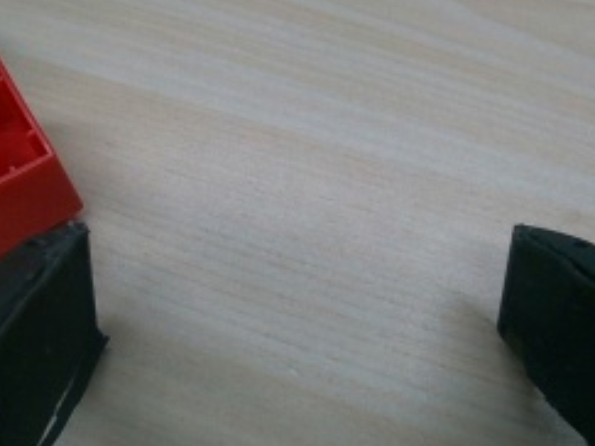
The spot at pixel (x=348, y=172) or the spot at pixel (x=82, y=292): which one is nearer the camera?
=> The spot at pixel (x=82, y=292) is the nearer one.
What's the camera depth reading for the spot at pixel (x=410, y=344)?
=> The camera is 10.5 centimeters from the spot at pixel (x=410, y=344).
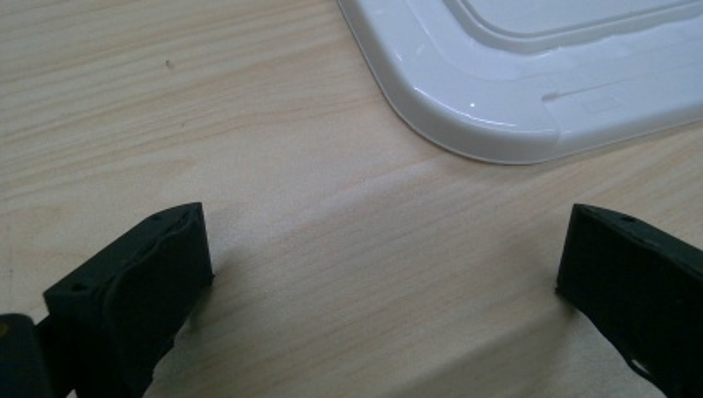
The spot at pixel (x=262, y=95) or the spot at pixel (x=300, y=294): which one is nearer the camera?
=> The spot at pixel (x=300, y=294) is the nearer one.
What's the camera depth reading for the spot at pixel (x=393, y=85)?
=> The camera is 11.7 centimeters from the spot at pixel (x=393, y=85).
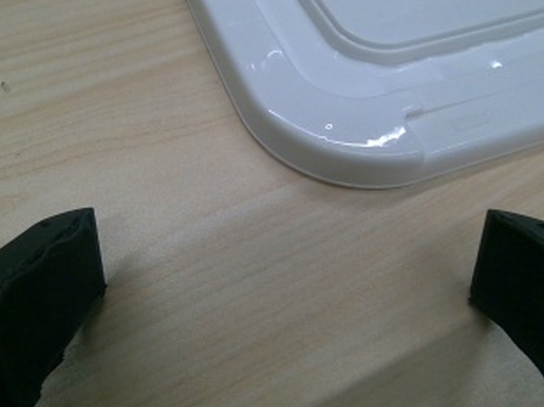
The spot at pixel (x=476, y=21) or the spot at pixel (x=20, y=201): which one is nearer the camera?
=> The spot at pixel (x=20, y=201) is the nearer one.
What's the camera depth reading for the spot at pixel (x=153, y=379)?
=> The camera is 8.6 centimeters from the spot at pixel (x=153, y=379).
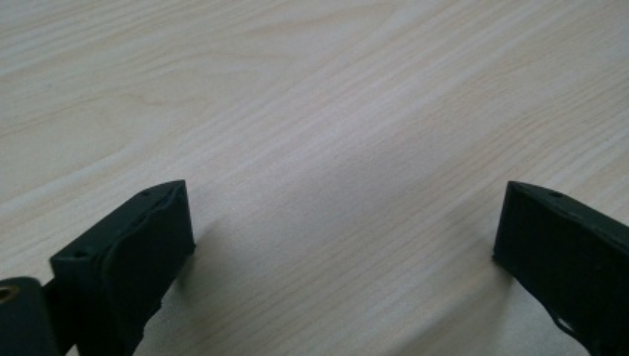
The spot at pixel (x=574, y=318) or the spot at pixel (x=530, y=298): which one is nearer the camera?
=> The spot at pixel (x=574, y=318) is the nearer one.
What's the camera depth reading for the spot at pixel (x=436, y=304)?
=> The camera is 9.2 centimeters from the spot at pixel (x=436, y=304).
